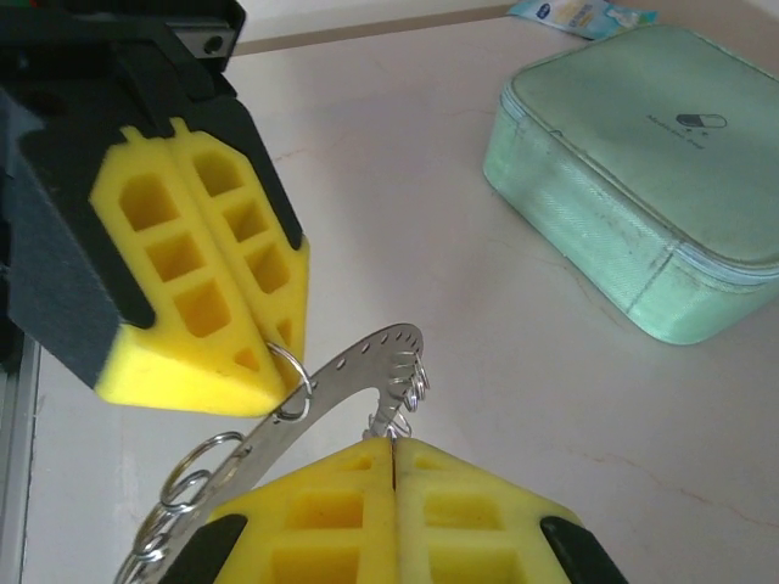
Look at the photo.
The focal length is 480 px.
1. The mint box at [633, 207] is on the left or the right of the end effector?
right
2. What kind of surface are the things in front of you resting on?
A smooth, pale tabletop with faint veins
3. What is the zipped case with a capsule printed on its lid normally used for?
It is normally used for storing and carrying medicines.
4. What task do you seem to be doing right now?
I seem to be handling a curved metal strip with small rings on it, using two yellow-fingered grippers.
